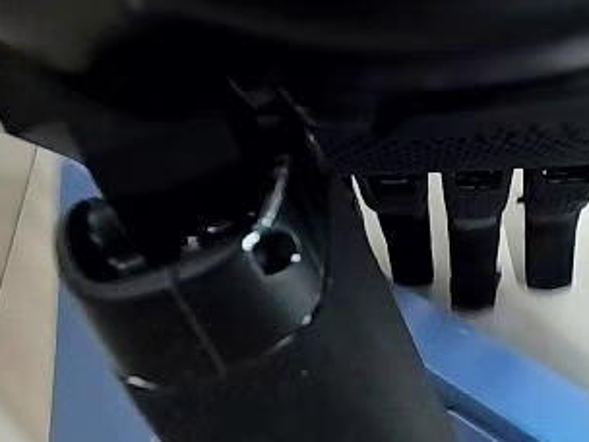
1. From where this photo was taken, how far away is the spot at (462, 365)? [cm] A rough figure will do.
Roughly 13 centimeters from the viewpoint.
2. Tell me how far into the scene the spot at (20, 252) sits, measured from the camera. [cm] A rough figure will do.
39 centimeters or so.
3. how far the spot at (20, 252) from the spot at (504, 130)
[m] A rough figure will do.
It comes to 0.37 meters.
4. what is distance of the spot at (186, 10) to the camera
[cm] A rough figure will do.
Depth: 5 centimeters.
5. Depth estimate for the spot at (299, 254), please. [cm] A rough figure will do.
Roughly 6 centimeters.
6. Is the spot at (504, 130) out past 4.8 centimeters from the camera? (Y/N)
Y
